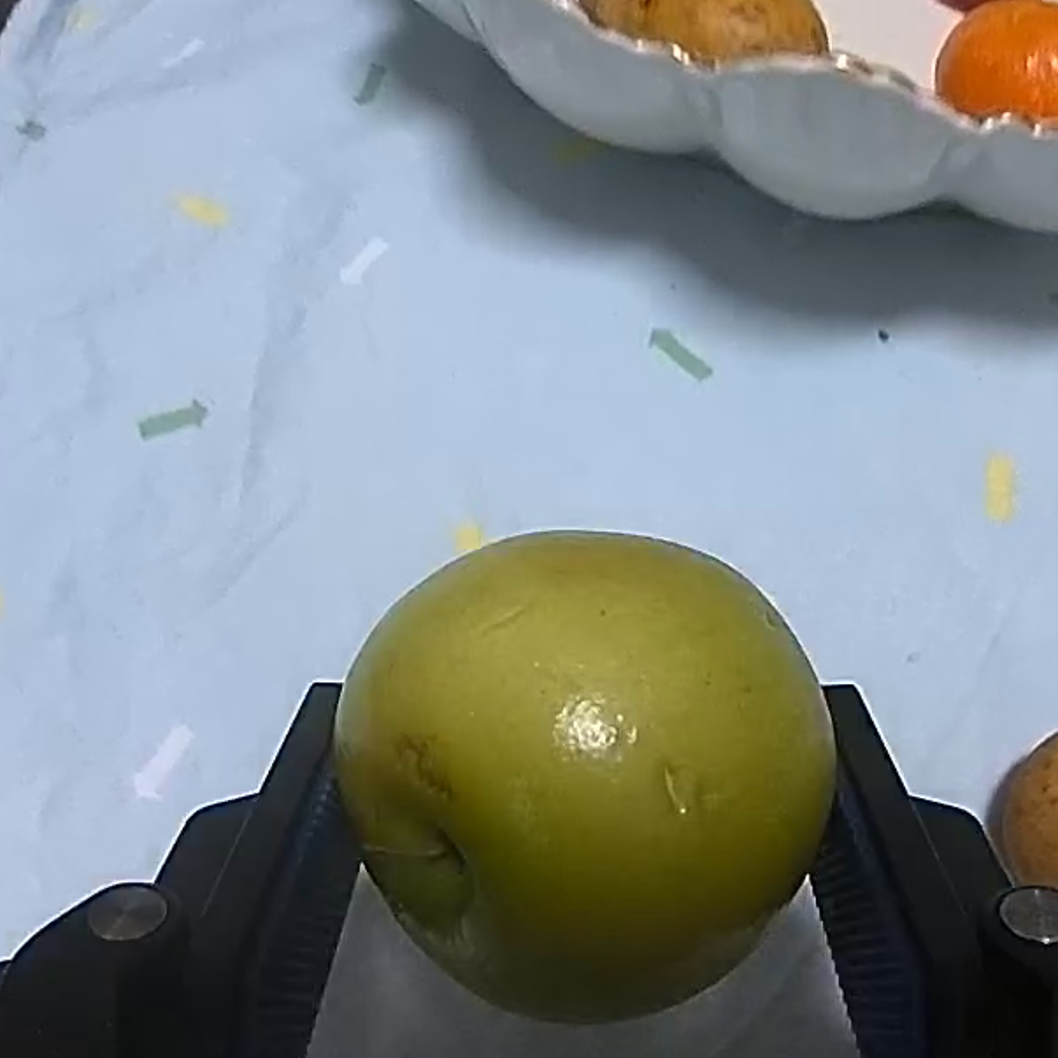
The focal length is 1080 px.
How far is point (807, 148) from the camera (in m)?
0.173
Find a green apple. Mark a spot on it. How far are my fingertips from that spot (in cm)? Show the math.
Where the fingertips would meet: at (579, 718), depth: about 13.1 cm
Green apple: at (588, 751), depth: about 8.1 cm
Forward = object depth - fingertip depth = 8.1 - 13.1 = -5.0 cm
Right of the fingertips: about 0.1 cm
Down from the fingertips: about -1.0 cm
Total distance = sqrt(forward^2 + right^2 + down^2) = sqrt((-5.0)^2 + 0.1^2 + (-1.0)^2) = 5.1 cm
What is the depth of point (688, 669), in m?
0.086
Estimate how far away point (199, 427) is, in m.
0.203
